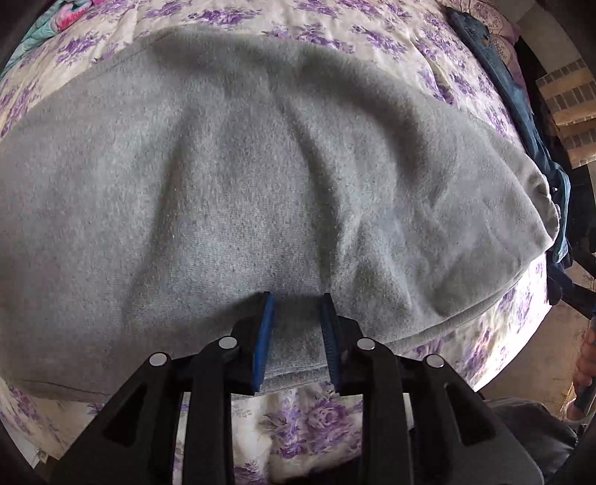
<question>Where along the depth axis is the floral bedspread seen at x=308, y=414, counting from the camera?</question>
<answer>5 inches</answer>
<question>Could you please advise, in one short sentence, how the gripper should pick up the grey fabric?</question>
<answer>Pinch a single edge gently and lift slowly so that it doesn't snag or bunch up.</answer>
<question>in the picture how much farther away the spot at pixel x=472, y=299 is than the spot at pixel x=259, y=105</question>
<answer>1 inch</answer>
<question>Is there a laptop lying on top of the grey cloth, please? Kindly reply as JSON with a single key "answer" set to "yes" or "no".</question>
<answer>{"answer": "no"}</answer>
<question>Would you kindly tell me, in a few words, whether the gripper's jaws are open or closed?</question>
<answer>They are open.</answer>
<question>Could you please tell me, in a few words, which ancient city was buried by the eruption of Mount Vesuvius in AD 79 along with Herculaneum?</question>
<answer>Pompeii</answer>
